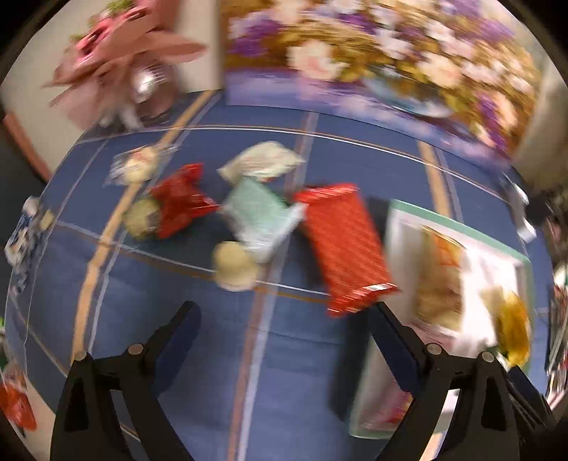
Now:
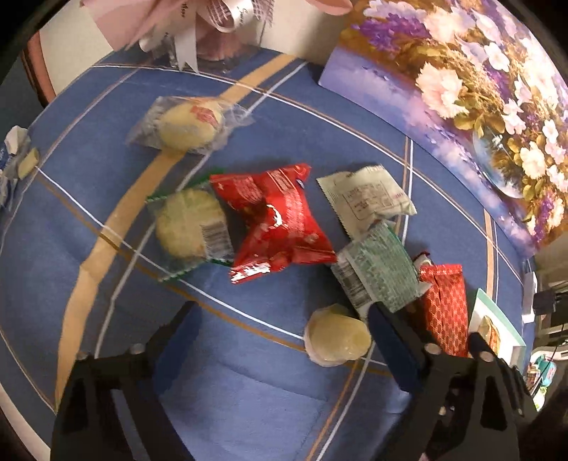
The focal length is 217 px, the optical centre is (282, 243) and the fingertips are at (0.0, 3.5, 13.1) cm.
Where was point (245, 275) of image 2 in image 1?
[164, 234]
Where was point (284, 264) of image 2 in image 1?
[185, 223]
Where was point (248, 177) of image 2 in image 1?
[163, 183]
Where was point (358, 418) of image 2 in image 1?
[285, 345]
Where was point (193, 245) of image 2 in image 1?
[142, 226]
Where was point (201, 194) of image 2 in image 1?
[145, 200]
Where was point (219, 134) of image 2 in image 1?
[156, 165]
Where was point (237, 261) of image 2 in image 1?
[160, 228]
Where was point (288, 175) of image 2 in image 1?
[178, 172]
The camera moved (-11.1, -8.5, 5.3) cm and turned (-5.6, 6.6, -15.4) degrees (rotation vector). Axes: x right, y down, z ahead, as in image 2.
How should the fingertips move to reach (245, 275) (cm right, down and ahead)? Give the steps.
Same point in image 1: (164, 234)
Lens distortion: too large to triangulate
Depth by eye ≈ 13.2 cm
Right of the camera = (x - centre x) * depth / focal length = (245 - 282) * 13.2 / 217 = -2.3 cm
Down from the camera = (y - centre y) * depth / focal length = (275 - 243) * 13.2 / 217 = 1.9 cm
Offset = (right, down, depth) - fingertips = (-2.3, 1.9, 13.2) - (0.0, 3.5, 13.1) = (-2.3, -1.6, 0.1) cm
Between the fingers? maybe
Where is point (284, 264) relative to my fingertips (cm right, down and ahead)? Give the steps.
Same point in image 1: (185, 223)
Lens distortion: too large to triangulate
Depth by eye ≈ 14.0 cm
Right of the camera = (x - centre x) * depth / focal length = (284 - 282) * 14.0 / 217 = 0.1 cm
Down from the camera = (y - centre y) * depth / focal length = (264 - 243) * 14.0 / 217 = 1.4 cm
Offset = (right, down, depth) - fingertips = (0.1, 1.4, 14.0) - (0.0, 3.5, 13.1) = (0.1, -2.1, 0.9) cm
Between the fingers? no
